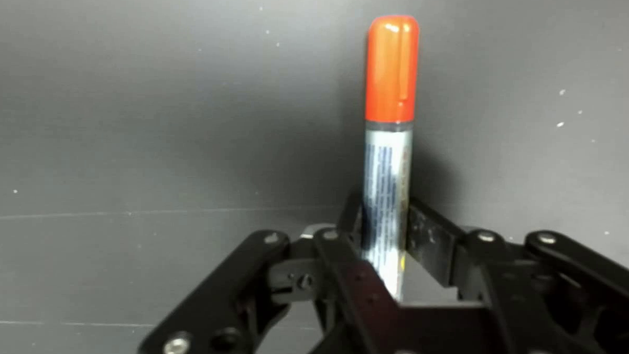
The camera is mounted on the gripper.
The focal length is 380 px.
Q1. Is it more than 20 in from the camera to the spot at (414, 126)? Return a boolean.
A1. false

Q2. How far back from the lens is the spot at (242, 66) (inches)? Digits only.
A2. 6.3

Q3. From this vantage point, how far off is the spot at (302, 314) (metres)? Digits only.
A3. 0.122

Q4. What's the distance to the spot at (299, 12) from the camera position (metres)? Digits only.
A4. 0.153

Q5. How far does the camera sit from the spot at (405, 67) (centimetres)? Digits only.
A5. 14.1

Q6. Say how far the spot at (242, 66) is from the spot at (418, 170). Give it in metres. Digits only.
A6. 0.087

